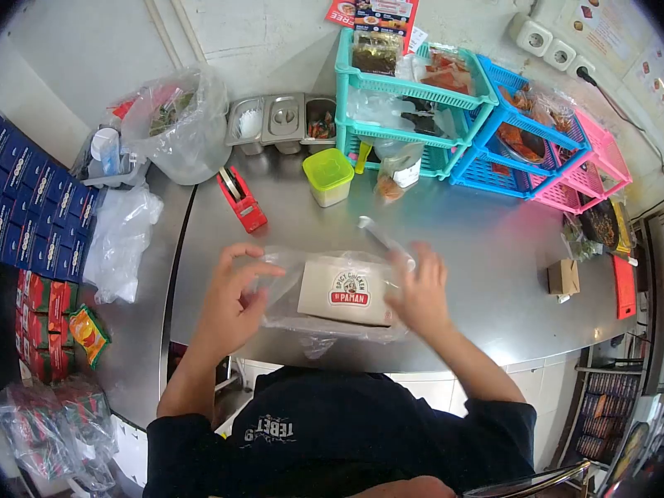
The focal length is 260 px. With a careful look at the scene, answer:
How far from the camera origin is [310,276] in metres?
0.458

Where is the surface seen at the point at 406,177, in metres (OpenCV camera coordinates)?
(0.161, -0.155, 0.522)

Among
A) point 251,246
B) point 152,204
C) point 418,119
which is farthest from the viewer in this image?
point 152,204

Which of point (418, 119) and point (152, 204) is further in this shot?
point (152, 204)

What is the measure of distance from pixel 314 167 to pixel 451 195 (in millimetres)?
407

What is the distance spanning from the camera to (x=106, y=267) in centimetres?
49.6

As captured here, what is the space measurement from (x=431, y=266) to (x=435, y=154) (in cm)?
42.5

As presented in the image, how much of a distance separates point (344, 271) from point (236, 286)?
242 millimetres

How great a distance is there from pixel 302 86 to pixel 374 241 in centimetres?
46.1

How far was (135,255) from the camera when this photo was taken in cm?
54.4

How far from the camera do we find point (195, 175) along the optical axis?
1.902ft

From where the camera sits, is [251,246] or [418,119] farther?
[418,119]

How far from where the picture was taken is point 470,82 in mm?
379

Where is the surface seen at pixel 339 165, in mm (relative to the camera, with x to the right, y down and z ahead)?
(17, -183, 542)

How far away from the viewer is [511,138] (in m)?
0.494

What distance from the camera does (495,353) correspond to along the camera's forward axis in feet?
1.944

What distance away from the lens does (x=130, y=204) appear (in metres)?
0.558

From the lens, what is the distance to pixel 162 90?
47.6 centimetres

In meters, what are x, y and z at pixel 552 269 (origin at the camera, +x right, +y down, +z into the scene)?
(0.668, 0.061, 0.560)

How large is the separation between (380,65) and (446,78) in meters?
0.132

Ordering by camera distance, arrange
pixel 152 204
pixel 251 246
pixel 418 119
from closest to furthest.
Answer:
pixel 251 246
pixel 418 119
pixel 152 204

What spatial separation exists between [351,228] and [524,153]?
48.3cm
